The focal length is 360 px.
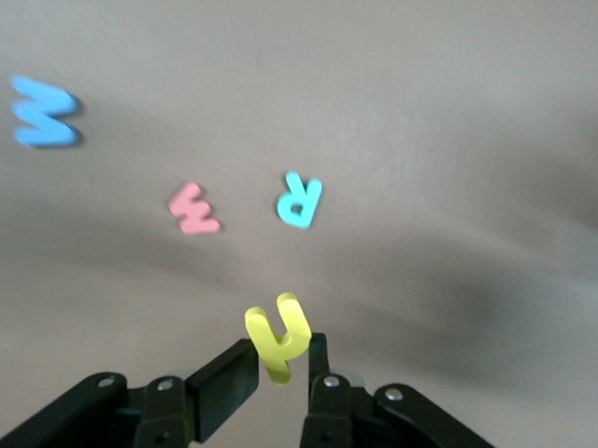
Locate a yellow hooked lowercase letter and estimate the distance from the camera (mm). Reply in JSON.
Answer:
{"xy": [297, 330], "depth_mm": 149}

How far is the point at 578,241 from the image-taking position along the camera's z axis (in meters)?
0.303

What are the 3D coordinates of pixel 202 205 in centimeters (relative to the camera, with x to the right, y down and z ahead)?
(-6.7, -1.5, 24.2)

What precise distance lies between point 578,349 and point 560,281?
7.6cm

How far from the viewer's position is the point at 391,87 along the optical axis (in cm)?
25.1

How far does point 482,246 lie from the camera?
291 mm

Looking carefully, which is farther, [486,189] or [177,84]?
[486,189]

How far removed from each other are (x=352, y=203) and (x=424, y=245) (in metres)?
0.069

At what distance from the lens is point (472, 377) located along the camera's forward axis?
0.319 m

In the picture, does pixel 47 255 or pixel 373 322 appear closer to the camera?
pixel 47 255

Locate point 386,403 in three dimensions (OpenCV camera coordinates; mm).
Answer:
(25, 52, 106)

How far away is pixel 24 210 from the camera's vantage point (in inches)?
9.19

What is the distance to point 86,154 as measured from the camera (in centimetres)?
23.2

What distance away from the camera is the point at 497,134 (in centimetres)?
27.1

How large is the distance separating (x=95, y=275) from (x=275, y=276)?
12.5 cm

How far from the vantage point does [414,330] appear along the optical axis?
0.299m

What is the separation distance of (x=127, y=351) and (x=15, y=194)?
0.428 ft

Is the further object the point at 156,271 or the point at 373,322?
the point at 373,322
